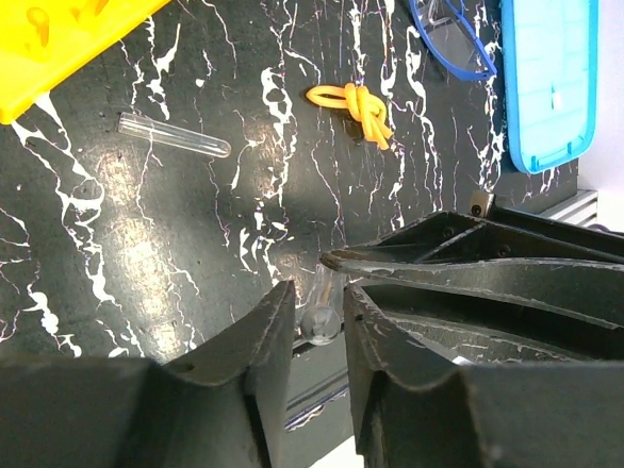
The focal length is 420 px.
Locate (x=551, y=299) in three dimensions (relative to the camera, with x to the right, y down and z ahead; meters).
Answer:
(0.088, 0.024, 0.150)

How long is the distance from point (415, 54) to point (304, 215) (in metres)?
0.21

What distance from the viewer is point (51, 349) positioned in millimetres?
263

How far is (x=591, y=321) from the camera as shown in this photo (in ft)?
0.48

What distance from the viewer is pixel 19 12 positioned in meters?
0.22

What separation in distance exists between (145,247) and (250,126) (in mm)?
120

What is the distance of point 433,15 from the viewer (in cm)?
42.4

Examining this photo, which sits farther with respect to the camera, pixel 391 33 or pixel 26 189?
pixel 391 33

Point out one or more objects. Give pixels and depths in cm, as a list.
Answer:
- rack (78,29): 23.7 cm

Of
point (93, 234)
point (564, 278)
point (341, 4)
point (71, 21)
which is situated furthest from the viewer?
point (341, 4)

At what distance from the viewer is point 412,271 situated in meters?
0.16

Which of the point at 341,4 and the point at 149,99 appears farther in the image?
the point at 341,4

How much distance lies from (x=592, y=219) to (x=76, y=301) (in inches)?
32.46

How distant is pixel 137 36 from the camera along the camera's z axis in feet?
0.88

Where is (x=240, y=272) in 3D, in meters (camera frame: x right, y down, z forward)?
(-0.057, 0.031, 0.334)

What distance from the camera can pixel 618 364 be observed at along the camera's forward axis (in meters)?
0.03

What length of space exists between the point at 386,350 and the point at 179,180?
247 millimetres

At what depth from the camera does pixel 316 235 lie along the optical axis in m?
0.38
